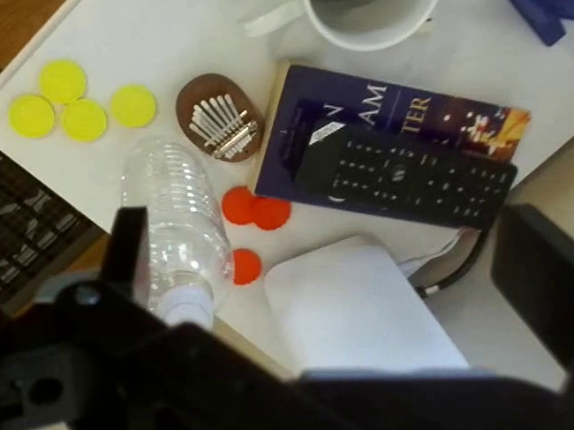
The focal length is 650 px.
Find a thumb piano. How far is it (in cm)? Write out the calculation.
Pixel: (217, 116)
Edges: (185, 84), (254, 153)
Size in pixels = sqrt((254 - 185)^2 + (153 - 84)^2) = 98 px
Real size: about 7.2 cm
Depth = focal length * real size / size in pixels = 650 * 7.2 / 98 = 47.8 cm
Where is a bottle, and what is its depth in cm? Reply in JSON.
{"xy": [175, 207], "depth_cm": 37.3}
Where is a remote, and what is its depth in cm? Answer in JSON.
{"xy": [407, 177], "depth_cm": 46.2}
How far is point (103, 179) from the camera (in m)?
0.494
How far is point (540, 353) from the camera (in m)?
0.478
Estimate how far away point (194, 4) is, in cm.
45.2
